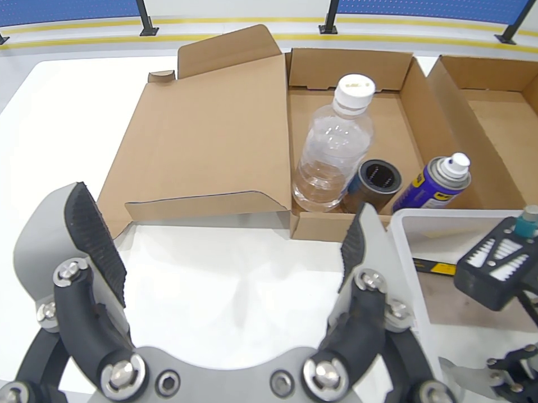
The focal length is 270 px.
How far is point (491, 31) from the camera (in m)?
2.03
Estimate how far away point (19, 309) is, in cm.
31.6
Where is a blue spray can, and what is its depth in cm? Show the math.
Pixel: (436, 184)
Endpoints: (420, 173), (449, 203)
Apparent size = sqrt((449 - 420)^2 + (203 - 173)^2) = 42 px
Actual size ≈ 4.4 cm
Distance from the camera = focal length * actual size / apparent size = 270 * 4.4 / 42 = 28.3 cm
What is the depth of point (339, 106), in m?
0.24
